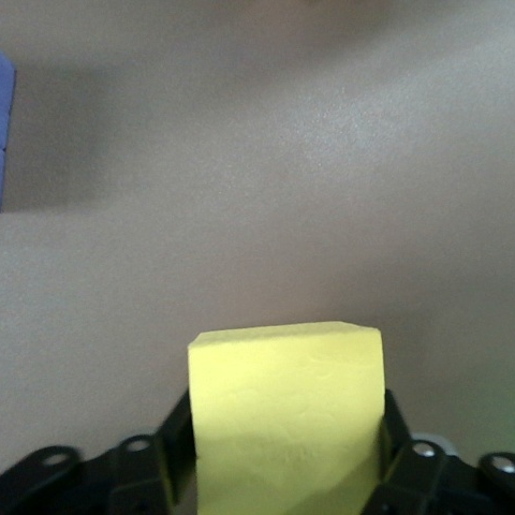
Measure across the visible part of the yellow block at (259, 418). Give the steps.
Actual size ≈ 5.7 cm
Endpoints: (193, 418), (380, 418)
Apparent size = 380 − 193 = 187 px
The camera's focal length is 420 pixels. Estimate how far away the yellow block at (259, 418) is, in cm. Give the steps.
Depth = focal length × actual size / apparent size = 420 × 5.7 / 187 = 12.8 cm
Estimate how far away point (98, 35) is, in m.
0.18
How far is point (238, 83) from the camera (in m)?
0.19
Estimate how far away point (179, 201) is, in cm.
17.7
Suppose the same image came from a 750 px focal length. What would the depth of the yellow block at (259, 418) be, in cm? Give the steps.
Depth = focal length × actual size / apparent size = 750 × 5.7 / 187 = 22.9 cm
